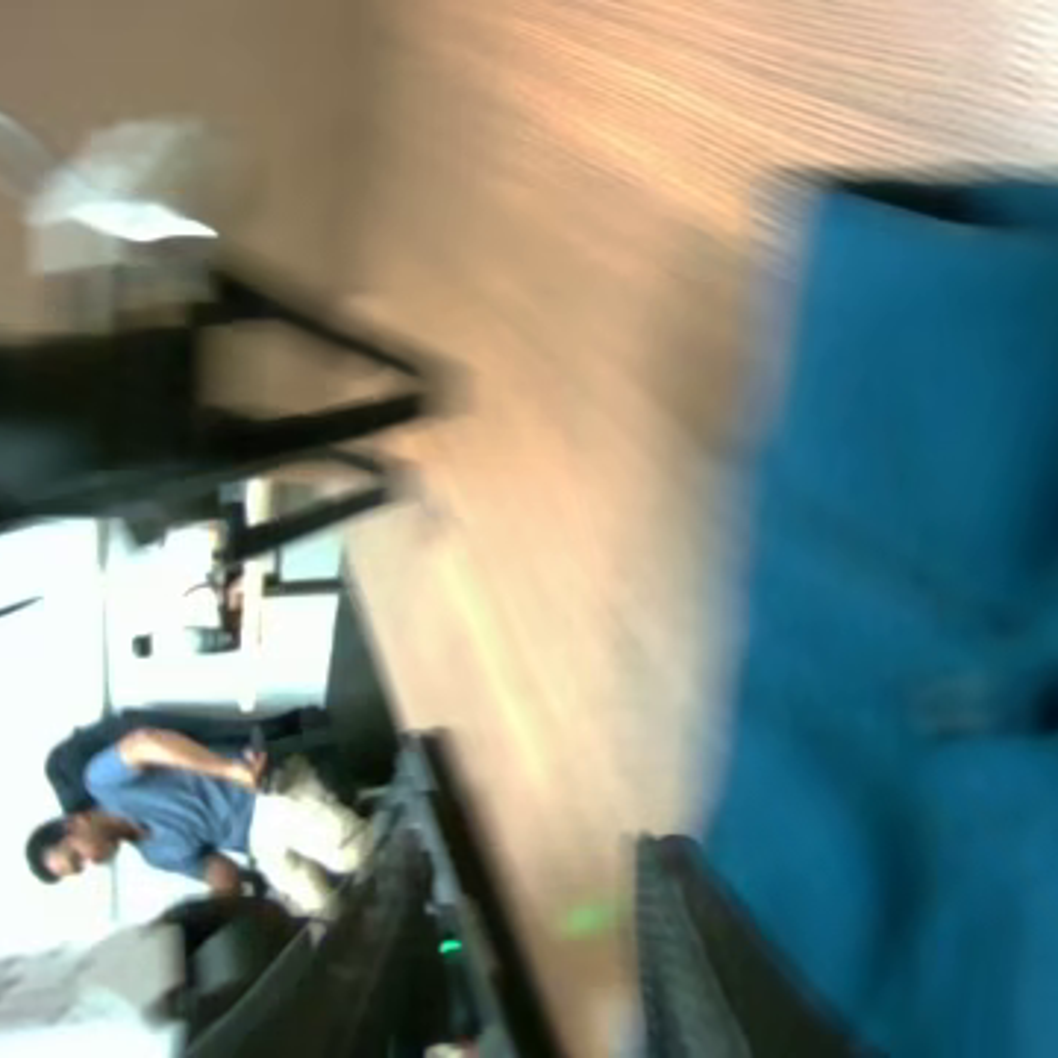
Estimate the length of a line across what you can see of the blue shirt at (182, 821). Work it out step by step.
Actual size ≈ 44.2 cm
Opposite edges: (91, 794), (246, 840)
Size in pixels = √((246 - 91)² + (840 - 794)²) = 162 px
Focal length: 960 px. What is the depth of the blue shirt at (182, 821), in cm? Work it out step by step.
Depth = focal length × actual size / size in pixels = 960 × 44.2 / 162 = 261.9 cm
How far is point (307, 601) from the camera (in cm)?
259.9
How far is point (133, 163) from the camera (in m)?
0.29
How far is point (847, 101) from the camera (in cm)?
25.6
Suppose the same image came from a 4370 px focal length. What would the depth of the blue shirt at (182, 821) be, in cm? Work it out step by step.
Depth = focal length × actual size / size in pixels = 4370 × 44.2 / 162 = 1192.3 cm
